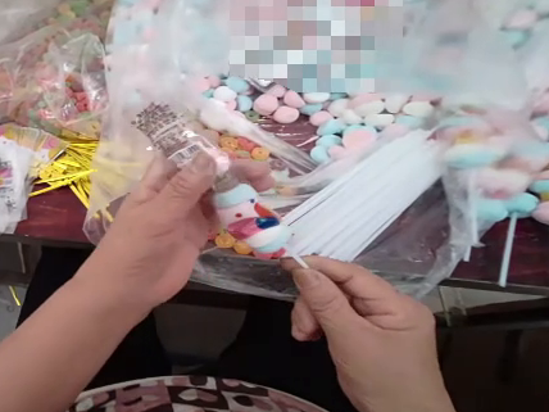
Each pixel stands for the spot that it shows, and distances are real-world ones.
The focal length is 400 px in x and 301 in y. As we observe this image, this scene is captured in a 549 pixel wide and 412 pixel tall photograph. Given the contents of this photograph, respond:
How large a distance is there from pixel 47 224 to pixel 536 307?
65.2cm

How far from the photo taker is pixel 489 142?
15.36 inches

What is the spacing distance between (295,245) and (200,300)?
0.696 metres

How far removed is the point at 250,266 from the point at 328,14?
1.082 ft

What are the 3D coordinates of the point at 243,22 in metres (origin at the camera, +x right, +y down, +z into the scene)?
(-0.032, -0.259, 0.423)

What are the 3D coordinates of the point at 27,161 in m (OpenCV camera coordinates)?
(-0.240, -0.056, 0.345)

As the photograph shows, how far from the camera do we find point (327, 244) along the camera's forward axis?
0.373 m

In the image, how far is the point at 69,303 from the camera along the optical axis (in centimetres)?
20.8

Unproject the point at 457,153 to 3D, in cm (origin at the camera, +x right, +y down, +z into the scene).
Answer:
(14.0, -5.9, 39.2)

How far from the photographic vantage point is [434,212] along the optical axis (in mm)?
413

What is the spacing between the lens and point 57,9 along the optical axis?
1.330 ft

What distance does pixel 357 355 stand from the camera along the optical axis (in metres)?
0.260

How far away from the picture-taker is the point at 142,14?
0.394 metres

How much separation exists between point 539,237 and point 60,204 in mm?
422

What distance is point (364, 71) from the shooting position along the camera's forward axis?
1.379 feet

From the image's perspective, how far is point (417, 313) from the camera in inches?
10.85
